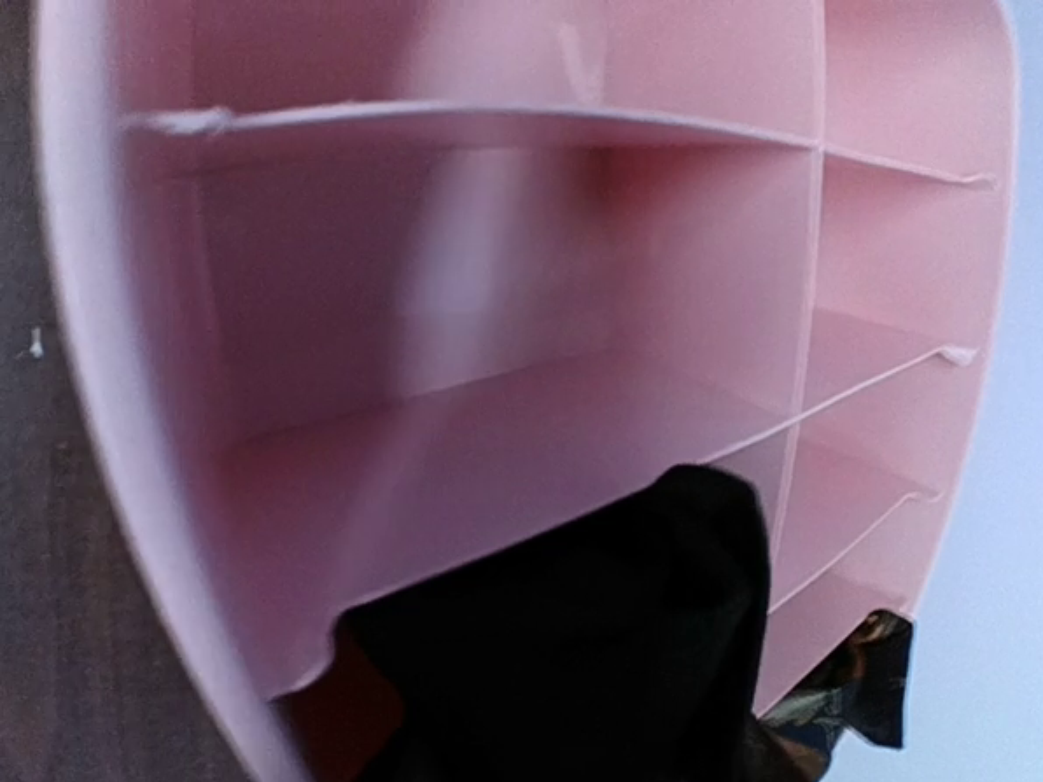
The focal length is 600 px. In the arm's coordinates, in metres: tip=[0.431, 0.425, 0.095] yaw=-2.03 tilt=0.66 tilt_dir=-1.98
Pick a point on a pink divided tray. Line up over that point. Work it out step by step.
Pink divided tray: at (417, 272)
Spot straight below the gripper: (578, 734)
Error right in the image ≈ 0.016 m (measured in the arm's xy plane; from this camera angle, the point appears left of the landing spot)
Error up in the image ≈ 0.068 m
Image right, in the arm's axes = (cos(yaw), sin(yaw)) = (cos(-2.03), sin(-2.03)) = (-0.443, -0.896)
Image up, in the arm's axes = (-sin(yaw), cos(yaw)) = (0.896, -0.443)
Move = error right × image right + error up × image up = 0.016 × (-0.443, -0.896) + 0.068 × (0.896, -0.443) = (0.054, -0.044) m
Target = tip + move = (0.431, 0.425) + (0.054, -0.044) = (0.485, 0.381) m
Distance to move = √(0.054² + (-0.044)²) = 0.070 m
Lined up before the move (within 0.02 m)? 0.070 ≥ 0.02, so no
